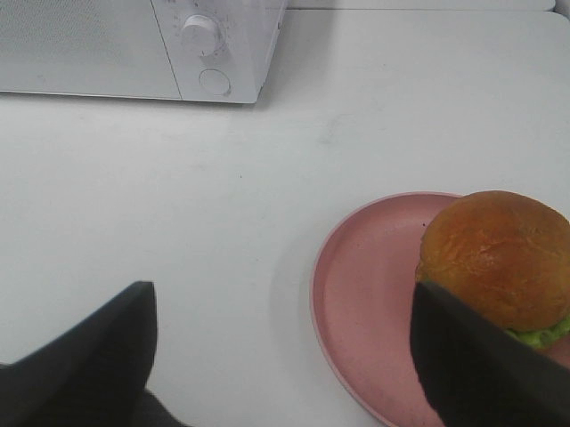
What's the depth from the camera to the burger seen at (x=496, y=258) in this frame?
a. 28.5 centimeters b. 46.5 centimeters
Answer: a. 28.5 centimeters
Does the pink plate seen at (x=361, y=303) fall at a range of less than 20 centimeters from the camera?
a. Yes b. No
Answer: b. No
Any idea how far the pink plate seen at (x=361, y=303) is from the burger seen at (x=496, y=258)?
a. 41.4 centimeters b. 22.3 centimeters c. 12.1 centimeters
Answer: c. 12.1 centimeters
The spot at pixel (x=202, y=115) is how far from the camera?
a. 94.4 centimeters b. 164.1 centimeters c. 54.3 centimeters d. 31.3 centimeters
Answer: c. 54.3 centimeters
